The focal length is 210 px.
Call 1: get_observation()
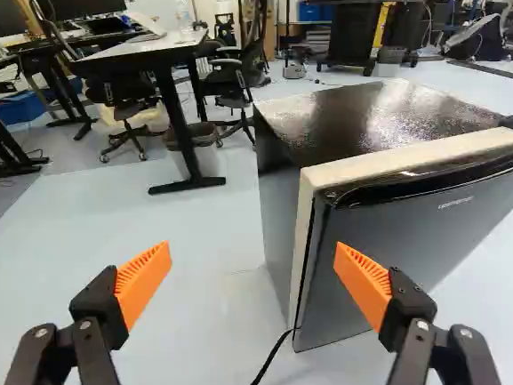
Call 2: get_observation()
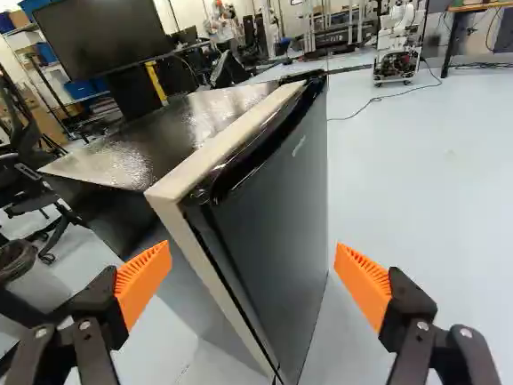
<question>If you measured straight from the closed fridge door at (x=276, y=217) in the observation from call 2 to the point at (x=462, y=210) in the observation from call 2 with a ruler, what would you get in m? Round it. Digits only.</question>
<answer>1.25</answer>
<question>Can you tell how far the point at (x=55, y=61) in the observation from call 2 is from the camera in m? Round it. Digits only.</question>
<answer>3.09</answer>
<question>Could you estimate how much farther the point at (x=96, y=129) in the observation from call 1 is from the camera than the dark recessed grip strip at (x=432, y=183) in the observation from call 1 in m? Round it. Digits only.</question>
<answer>2.29</answer>
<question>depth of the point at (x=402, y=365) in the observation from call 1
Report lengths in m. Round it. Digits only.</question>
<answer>0.08</answer>
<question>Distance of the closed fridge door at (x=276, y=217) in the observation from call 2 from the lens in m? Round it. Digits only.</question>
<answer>0.33</answer>
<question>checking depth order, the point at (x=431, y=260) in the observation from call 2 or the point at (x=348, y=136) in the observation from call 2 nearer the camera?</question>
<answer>point at (x=431, y=260) in the observation from call 2</answer>
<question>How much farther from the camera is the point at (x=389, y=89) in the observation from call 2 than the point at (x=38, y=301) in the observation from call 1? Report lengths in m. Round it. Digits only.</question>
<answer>1.69</answer>
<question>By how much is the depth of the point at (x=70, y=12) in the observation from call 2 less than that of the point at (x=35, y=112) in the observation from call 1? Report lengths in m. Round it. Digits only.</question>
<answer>0.86</answer>
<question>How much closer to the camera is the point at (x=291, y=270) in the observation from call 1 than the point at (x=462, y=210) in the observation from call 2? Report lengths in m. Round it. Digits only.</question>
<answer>0.51</answer>
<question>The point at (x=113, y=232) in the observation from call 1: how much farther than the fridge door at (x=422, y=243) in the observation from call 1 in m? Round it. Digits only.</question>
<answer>0.89</answer>
